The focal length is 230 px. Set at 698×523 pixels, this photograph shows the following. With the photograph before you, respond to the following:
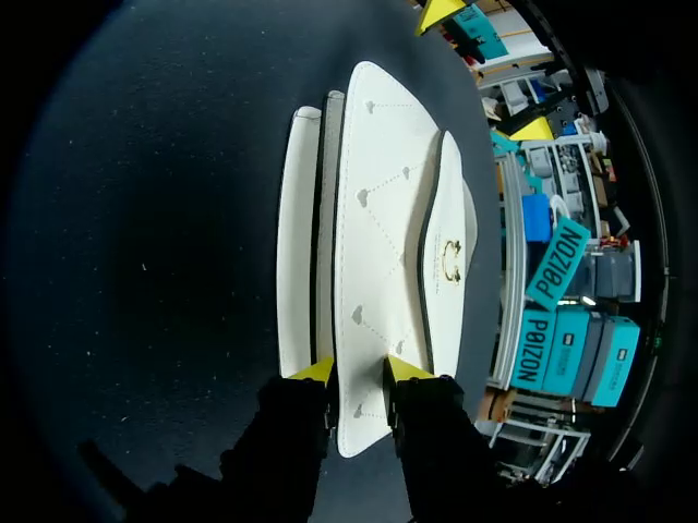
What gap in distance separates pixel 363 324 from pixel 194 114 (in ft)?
0.482

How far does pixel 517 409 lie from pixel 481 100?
2.717 m

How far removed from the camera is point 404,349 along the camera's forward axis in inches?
4.80

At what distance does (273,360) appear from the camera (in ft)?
0.398

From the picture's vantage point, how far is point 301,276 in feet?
0.437

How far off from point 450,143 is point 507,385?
0.996 metres

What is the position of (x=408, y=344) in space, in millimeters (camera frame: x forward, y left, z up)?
(125, -27, -42)

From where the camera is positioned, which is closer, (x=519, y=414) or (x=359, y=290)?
(x=359, y=290)

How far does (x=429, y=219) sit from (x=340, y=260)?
0.202 feet

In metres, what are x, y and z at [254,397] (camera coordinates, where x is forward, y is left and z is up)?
(0.112, 0.063, -0.075)

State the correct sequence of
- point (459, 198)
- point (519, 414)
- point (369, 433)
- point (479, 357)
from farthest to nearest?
point (519, 414)
point (479, 357)
point (459, 198)
point (369, 433)

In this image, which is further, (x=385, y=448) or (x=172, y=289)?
(x=385, y=448)

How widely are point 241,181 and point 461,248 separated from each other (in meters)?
0.151

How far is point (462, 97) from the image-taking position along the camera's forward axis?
332 mm

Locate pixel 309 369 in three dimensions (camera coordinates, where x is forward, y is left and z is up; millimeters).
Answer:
(87, 21, -41)

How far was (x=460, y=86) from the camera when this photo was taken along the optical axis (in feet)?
1.098

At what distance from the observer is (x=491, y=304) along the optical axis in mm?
380

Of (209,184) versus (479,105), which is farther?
(479,105)

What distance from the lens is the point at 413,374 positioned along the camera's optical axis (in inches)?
3.41

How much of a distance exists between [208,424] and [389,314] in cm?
12.5

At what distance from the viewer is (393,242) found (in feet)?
0.367

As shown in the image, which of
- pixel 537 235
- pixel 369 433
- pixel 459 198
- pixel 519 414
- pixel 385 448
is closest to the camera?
pixel 369 433

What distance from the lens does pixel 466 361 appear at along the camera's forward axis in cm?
31.4
